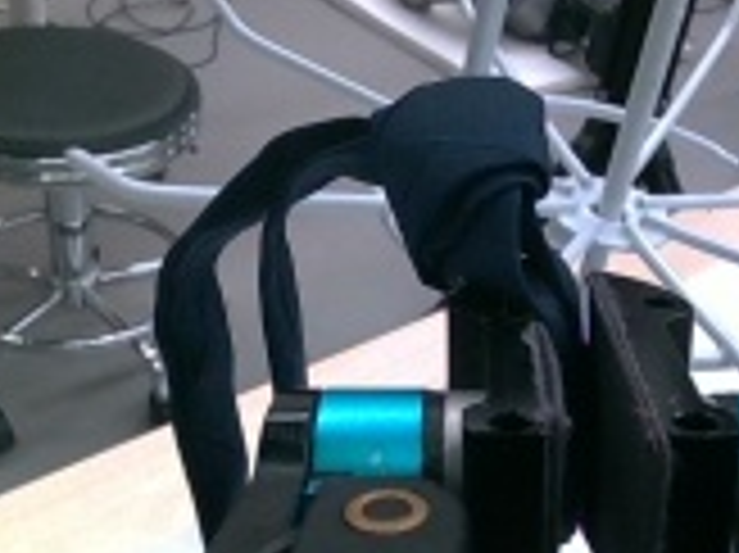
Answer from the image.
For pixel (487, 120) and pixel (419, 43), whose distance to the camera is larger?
Pixel (419, 43) sits farther back.
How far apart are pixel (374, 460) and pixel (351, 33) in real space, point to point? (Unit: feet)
About 8.3 ft apart.
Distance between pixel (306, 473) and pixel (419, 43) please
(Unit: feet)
8.1 ft or so.
